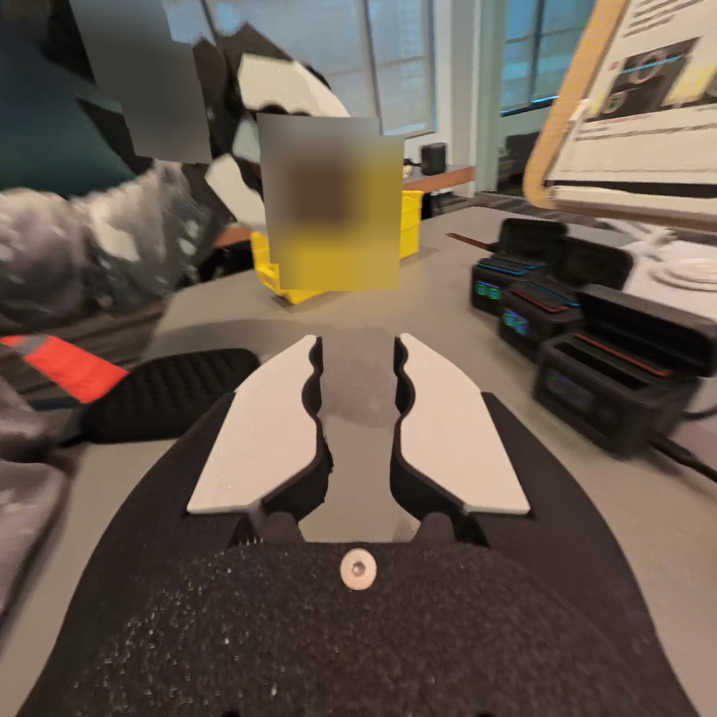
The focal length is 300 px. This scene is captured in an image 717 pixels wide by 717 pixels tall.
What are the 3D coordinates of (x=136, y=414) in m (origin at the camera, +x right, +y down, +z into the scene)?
(-0.219, 0.055, 0.297)

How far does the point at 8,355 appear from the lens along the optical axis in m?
2.39

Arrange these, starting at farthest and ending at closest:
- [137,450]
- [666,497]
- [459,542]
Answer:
[137,450] > [666,497] > [459,542]

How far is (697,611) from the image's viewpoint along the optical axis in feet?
0.43

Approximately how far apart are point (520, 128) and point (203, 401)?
5.19 m

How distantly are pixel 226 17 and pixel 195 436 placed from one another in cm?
432.9

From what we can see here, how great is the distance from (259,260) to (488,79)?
4.39 metres

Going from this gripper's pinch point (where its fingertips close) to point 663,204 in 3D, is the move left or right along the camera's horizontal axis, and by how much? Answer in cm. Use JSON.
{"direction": "right", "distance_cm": 24.3}

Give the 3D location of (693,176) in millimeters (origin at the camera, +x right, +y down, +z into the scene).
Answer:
(263, -143, 236)

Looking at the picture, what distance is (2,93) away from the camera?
1.75 m

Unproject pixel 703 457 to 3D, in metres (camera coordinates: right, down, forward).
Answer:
(0.209, 0.060, 0.182)

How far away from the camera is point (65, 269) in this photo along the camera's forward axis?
0.938ft

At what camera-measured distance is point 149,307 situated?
2.81 meters

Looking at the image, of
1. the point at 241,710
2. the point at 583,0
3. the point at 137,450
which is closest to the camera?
the point at 241,710

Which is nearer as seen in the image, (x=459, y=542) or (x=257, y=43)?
(x=459, y=542)

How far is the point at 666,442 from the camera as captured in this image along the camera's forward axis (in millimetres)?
179

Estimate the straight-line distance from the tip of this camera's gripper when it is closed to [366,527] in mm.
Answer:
122

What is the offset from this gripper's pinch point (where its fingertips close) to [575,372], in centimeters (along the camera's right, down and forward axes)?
(14.1, 1.8, 5.1)

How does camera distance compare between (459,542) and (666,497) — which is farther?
(666,497)

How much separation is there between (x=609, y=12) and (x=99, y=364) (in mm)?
1713

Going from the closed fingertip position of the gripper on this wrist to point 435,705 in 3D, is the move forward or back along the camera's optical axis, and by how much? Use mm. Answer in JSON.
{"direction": "back", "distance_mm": 107}

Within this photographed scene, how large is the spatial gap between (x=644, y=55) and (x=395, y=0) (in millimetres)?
4400

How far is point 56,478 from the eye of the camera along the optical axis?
0.842ft

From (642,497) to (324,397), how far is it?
234 millimetres

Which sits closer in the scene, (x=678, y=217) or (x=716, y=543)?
(x=716, y=543)

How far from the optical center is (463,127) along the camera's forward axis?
3.62 m

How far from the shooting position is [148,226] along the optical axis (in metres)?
0.30
